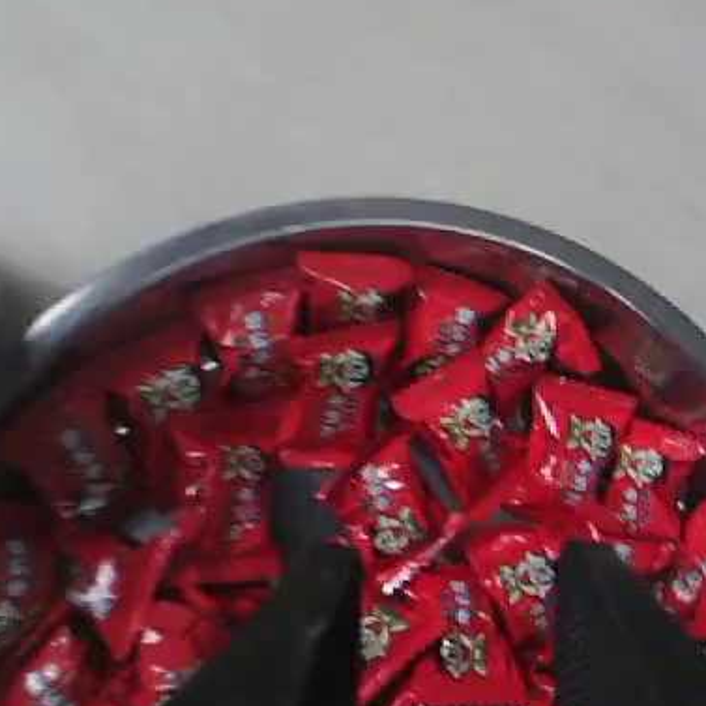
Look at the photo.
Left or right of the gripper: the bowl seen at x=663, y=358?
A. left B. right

B

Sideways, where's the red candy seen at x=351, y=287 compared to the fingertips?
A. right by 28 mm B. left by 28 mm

B

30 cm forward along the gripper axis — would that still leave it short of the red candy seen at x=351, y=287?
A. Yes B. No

B

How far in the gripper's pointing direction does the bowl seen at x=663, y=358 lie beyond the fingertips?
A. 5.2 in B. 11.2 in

A

